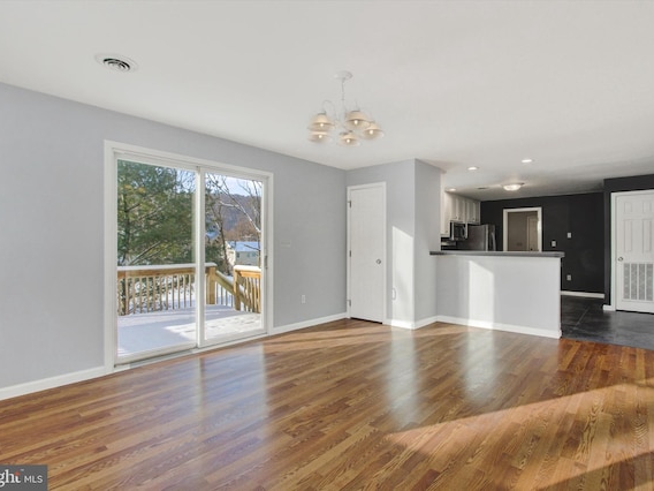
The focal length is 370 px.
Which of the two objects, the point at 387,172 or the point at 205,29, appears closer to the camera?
the point at 205,29

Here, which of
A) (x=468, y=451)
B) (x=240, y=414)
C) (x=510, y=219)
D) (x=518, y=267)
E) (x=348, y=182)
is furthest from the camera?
(x=510, y=219)

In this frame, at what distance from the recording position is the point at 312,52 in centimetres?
228

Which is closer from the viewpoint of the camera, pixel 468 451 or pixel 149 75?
pixel 468 451

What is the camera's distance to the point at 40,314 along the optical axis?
3.00 metres

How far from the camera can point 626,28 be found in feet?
6.48

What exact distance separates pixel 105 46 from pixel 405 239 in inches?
153

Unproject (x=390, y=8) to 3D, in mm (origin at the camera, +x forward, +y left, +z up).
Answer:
(1854, -323, 1190)

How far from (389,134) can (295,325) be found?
2.75 metres

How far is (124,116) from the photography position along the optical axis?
3463 mm

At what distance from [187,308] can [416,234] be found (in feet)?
9.94

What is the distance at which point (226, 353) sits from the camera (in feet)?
13.1

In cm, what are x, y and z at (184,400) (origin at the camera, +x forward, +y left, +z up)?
(280, 106, -116)

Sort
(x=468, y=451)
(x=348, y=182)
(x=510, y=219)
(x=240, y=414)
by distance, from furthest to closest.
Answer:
(x=510, y=219) → (x=348, y=182) → (x=240, y=414) → (x=468, y=451)

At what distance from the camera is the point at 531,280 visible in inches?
185

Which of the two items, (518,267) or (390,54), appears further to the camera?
(518,267)

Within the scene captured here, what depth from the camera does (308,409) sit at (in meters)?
2.62

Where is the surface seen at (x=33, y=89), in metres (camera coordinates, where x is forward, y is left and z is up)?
(2.93, 2.27, 1.21)

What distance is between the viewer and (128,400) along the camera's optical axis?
2811mm

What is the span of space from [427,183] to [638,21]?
3.42 m

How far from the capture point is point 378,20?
6.40 feet

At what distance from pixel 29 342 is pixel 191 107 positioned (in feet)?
7.52

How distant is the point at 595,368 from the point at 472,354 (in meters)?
1.08
